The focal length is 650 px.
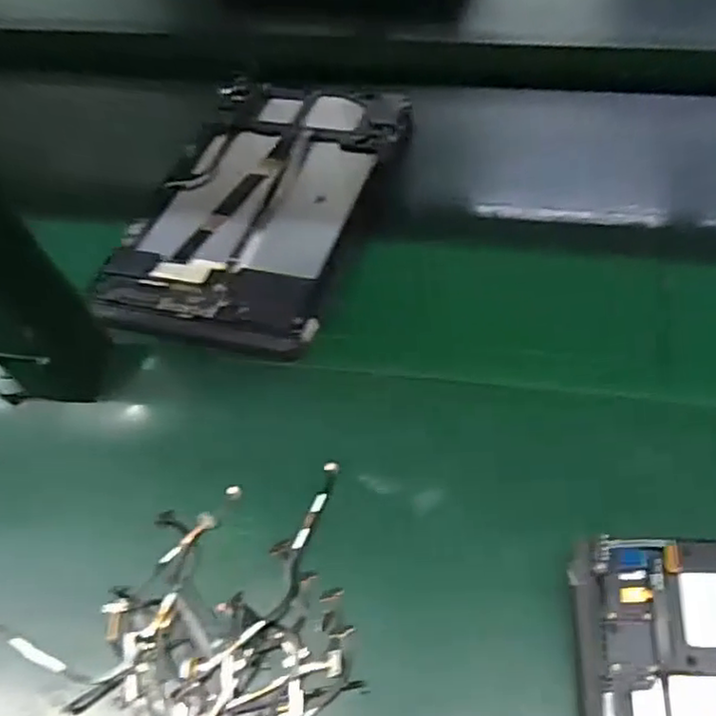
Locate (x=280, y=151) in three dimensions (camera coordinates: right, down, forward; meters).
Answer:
(-0.053, -0.150, 0.521)

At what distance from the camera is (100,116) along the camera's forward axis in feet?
2.185

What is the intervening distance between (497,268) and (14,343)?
28.9cm

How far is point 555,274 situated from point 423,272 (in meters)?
0.089

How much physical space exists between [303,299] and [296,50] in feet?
1.552

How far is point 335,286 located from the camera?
436 mm

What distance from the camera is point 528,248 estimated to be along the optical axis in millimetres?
457

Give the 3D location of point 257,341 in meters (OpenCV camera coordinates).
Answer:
(-0.059, -0.008, 0.419)

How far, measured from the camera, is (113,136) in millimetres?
680

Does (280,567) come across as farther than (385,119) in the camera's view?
No

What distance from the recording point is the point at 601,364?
400mm

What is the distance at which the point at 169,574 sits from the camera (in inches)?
13.34

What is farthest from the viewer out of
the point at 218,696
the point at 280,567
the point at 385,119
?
the point at 385,119

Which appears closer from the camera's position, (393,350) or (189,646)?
(189,646)

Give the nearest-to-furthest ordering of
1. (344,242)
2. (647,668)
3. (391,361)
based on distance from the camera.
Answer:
1. (647,668)
2. (391,361)
3. (344,242)

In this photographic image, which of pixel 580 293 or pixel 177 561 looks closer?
pixel 177 561

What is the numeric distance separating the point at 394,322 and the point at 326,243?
7.2 cm

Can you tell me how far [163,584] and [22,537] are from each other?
131 millimetres

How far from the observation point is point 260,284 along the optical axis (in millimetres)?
438

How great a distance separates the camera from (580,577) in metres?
0.276

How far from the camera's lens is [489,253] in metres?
0.459

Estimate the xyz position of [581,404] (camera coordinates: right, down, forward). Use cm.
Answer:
(14.0, 2.9, 39.3)
